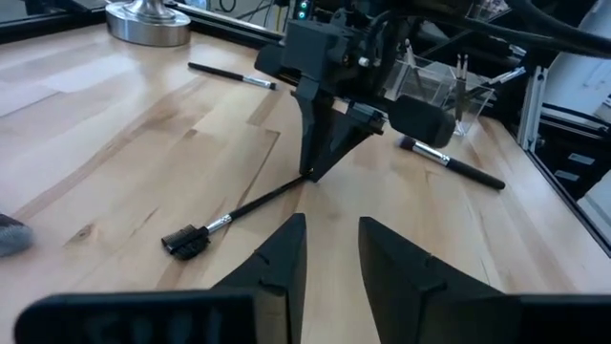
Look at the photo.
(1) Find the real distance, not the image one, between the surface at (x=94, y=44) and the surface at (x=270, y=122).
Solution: 28.9 centimetres
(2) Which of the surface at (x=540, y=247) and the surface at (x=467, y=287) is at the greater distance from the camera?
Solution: the surface at (x=540, y=247)
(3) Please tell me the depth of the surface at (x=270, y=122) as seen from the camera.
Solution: 37.5 centimetres
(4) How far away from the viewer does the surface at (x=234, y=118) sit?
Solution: 36.1 centimetres
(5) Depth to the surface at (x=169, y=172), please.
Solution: 25.9 centimetres
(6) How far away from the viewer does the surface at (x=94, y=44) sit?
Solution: 43.1 centimetres
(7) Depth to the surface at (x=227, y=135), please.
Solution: 32.8 centimetres
